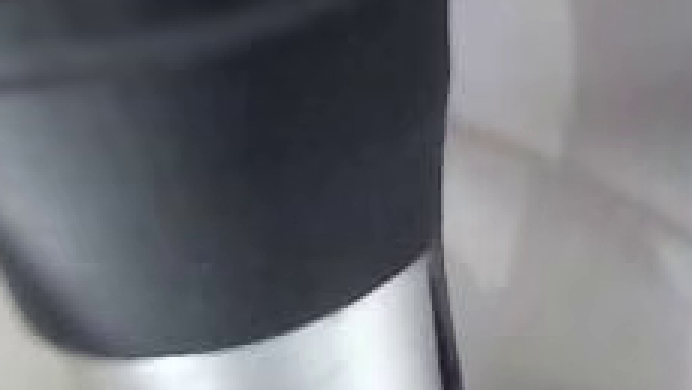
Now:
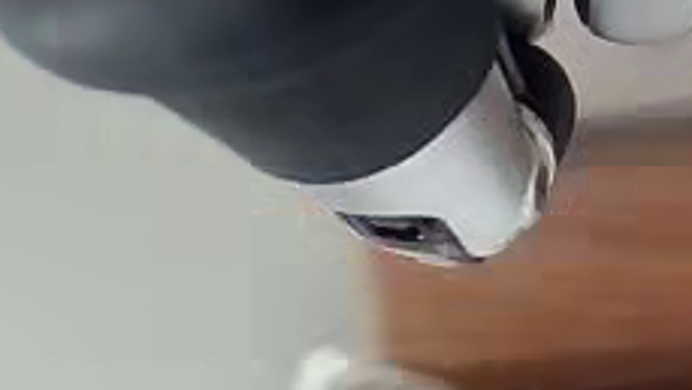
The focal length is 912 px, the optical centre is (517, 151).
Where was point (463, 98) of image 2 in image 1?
on the gripper
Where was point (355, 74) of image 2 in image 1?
on the gripper
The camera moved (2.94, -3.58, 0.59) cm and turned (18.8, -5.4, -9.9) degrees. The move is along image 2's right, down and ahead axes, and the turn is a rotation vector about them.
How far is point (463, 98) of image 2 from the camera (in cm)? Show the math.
Match in image 1: it moves with the camera, so can't triangulate
Depth by eye ≈ 9.1 cm
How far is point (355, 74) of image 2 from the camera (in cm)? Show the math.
Match in image 1: it moves with the camera, so can't triangulate
Depth by eye ≈ 7.5 cm
